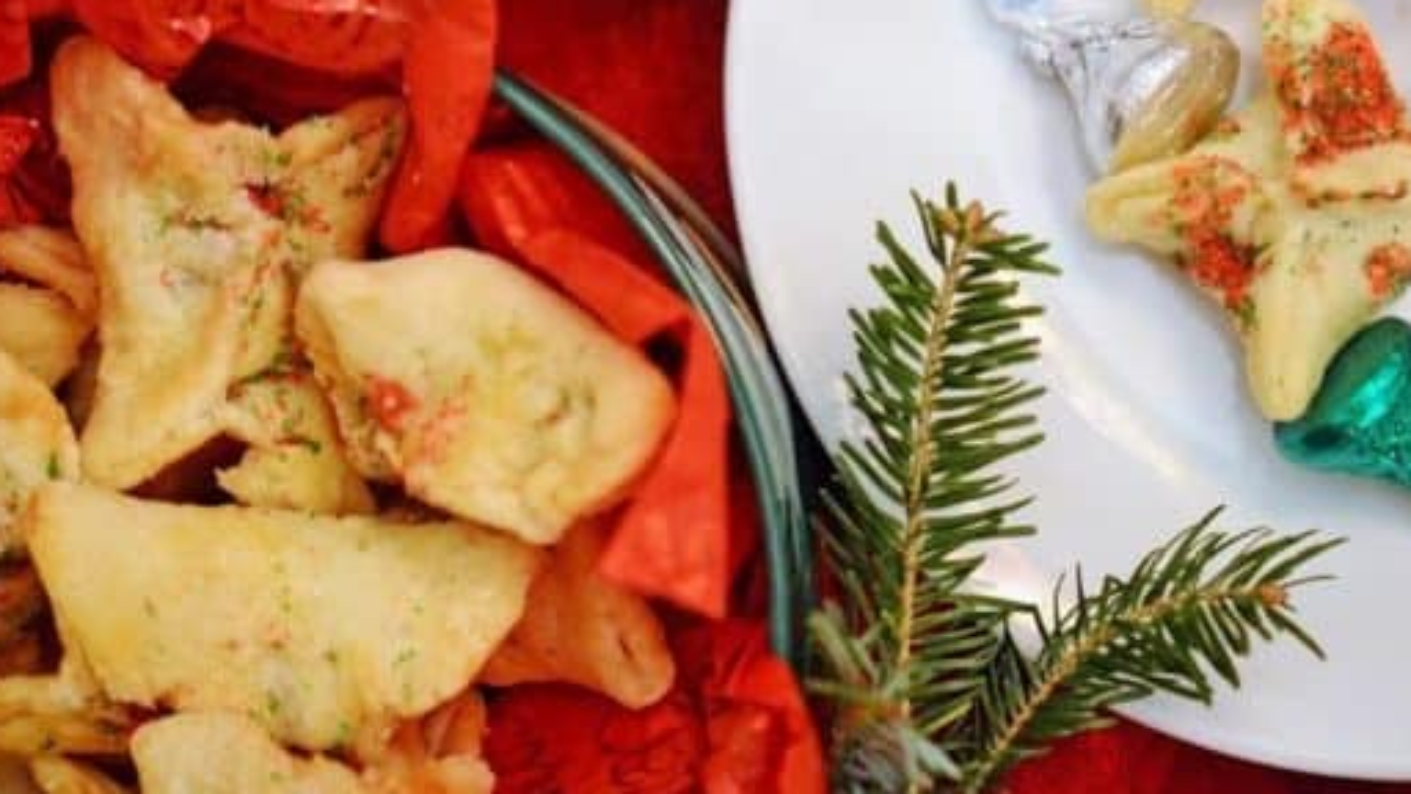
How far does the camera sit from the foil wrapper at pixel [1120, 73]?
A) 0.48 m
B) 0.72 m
A)
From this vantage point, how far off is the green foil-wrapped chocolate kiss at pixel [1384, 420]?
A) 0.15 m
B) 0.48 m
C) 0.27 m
B)
